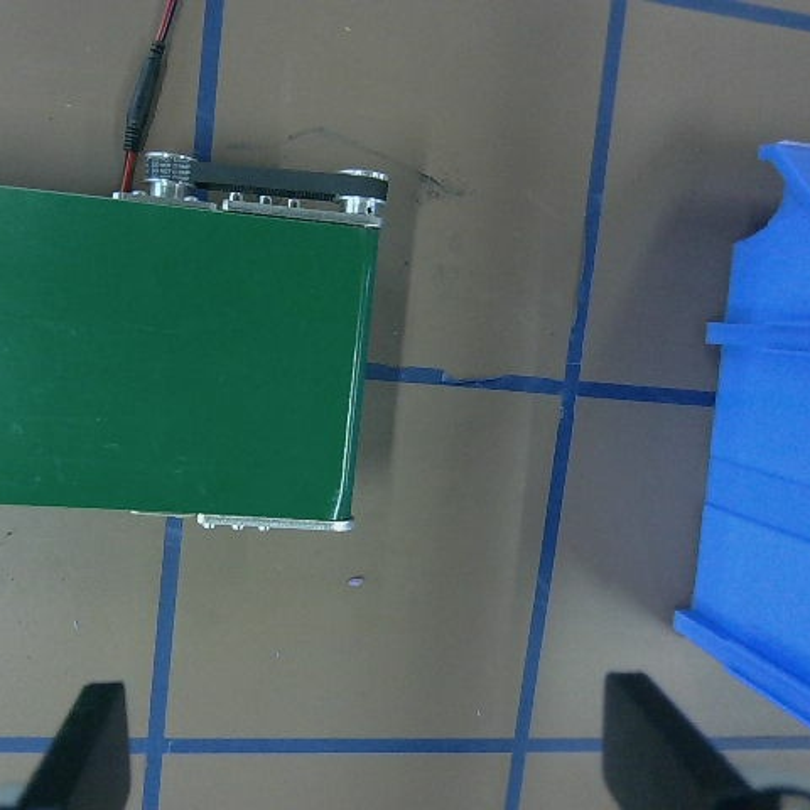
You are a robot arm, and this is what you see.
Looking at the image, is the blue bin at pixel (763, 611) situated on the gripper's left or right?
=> Right.
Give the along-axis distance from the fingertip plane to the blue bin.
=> Approx. 28.6 cm.
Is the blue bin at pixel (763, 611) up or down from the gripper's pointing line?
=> Down.
